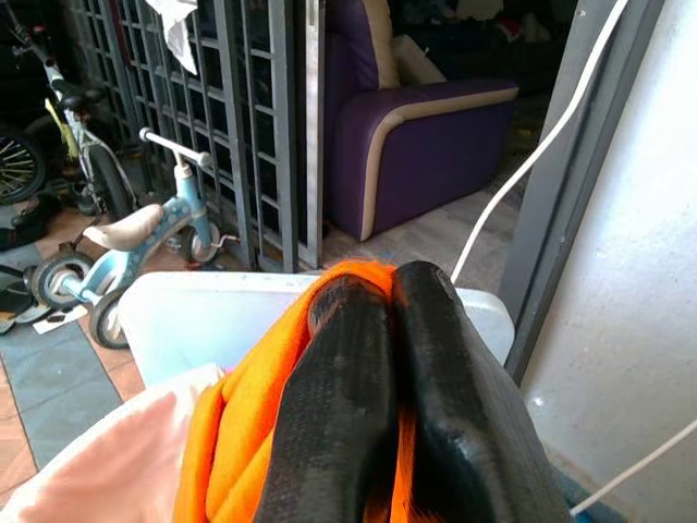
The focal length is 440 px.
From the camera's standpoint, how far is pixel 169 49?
1343 millimetres

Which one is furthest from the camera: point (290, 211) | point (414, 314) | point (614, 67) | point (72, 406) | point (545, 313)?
point (290, 211)

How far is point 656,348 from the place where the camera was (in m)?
0.67

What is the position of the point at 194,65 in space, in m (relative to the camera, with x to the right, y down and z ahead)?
(-0.435, -0.538, 1.256)

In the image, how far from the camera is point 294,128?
1.15 m

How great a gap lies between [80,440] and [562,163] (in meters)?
0.64

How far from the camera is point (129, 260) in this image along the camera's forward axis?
1.20 meters

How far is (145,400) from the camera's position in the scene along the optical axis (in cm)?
33.5

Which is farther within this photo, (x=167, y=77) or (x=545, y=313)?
(x=167, y=77)

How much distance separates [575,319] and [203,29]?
45.64 inches

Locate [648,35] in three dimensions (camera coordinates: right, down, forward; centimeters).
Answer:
(35.6, -25.8, 52.0)

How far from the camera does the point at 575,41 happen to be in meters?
0.54

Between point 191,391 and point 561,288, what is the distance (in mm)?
632

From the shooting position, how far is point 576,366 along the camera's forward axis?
2.540 ft

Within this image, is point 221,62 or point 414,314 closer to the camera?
point 414,314

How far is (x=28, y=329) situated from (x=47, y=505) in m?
1.17

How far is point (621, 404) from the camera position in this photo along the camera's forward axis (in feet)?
2.41

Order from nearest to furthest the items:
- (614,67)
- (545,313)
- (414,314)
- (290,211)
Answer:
(414,314) < (614,67) < (545,313) < (290,211)

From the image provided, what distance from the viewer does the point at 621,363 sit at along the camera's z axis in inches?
28.07

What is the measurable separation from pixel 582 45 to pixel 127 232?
43.47 inches

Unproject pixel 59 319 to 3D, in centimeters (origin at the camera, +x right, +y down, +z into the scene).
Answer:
(-82.2, 18.6, 125.6)

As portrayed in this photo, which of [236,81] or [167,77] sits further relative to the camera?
[167,77]

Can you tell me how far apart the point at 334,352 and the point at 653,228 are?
695mm
